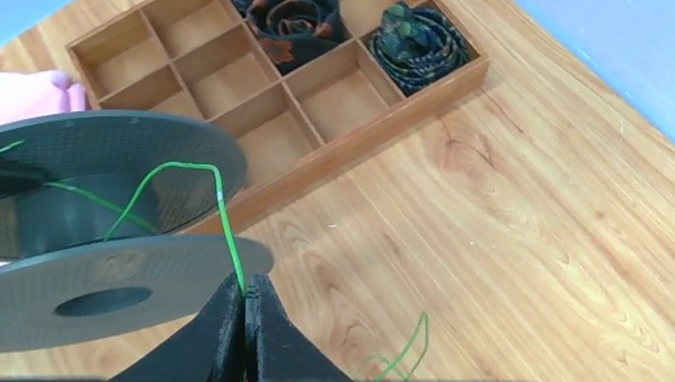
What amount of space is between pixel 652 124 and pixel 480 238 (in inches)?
7.66

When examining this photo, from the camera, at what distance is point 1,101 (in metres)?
0.57

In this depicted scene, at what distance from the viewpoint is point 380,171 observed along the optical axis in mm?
547

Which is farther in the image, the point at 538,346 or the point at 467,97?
the point at 467,97

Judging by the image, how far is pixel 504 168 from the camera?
1.775 ft

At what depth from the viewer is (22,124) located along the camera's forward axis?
0.772ft

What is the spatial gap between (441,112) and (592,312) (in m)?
0.23

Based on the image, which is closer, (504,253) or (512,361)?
(512,361)

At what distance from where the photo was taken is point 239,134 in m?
0.56

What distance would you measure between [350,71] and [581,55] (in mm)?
225

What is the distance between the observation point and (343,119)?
1.862 ft

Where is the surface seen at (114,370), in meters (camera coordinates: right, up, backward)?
(-0.205, -0.166, -0.486)

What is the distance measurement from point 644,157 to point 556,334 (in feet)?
0.61

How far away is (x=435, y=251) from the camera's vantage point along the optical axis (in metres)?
0.51

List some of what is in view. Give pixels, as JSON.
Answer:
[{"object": "cable", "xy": [226, 220]}, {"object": "spool", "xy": [78, 237]}]

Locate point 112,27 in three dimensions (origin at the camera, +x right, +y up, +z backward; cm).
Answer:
(-24.2, 17.5, -58.0)

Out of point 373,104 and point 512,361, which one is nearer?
point 512,361

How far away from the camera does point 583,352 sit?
0.48 m
